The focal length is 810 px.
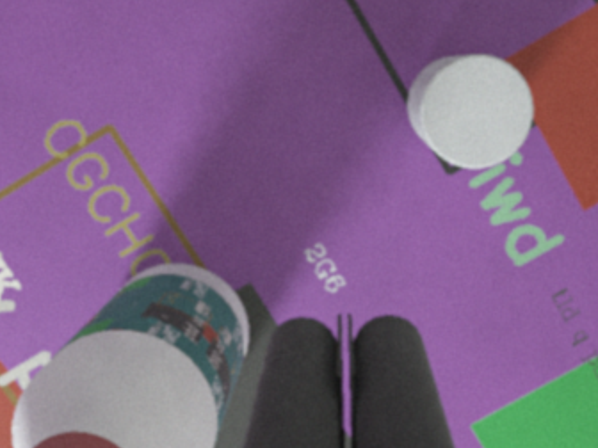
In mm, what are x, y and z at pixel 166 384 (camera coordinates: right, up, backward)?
(-34, -42, -210)

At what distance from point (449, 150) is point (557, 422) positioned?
13.2cm

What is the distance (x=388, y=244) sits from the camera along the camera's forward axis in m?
0.296

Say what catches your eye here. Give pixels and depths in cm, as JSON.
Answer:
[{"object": "cylinder", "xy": [470, 109], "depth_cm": 23.5}, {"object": "bottle", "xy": [121, 420], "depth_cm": 19.7}]

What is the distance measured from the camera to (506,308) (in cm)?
29.8

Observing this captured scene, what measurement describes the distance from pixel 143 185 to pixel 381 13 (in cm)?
10.5

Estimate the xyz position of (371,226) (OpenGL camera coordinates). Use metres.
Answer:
(0.026, -0.001, -0.295)

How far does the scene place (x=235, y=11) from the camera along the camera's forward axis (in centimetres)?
28.3

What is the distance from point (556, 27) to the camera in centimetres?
27.7

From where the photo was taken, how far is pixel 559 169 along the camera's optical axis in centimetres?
28.7

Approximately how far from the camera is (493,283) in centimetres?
29.6

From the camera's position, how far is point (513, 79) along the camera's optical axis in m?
0.233

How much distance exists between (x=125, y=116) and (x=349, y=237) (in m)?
0.092

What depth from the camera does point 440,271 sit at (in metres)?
0.296

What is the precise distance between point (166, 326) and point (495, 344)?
0.131 meters
